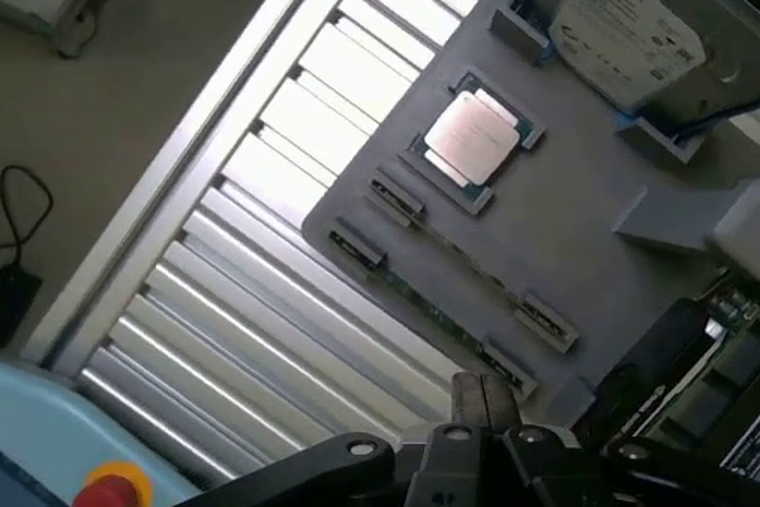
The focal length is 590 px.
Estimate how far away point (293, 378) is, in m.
0.36
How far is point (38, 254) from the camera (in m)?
1.22
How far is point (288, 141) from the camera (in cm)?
35.6
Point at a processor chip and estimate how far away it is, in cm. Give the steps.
Pixel: (472, 137)
Edge pixels: (444, 171), (500, 105)
Span in pixels = √((500 - 444)² + (171 - 105)²) = 87 px
Actual span ≈ 4.8 cm
Depth = focal length × actual span / span in pixels = 590 × 4.8 / 87 = 32.6 cm
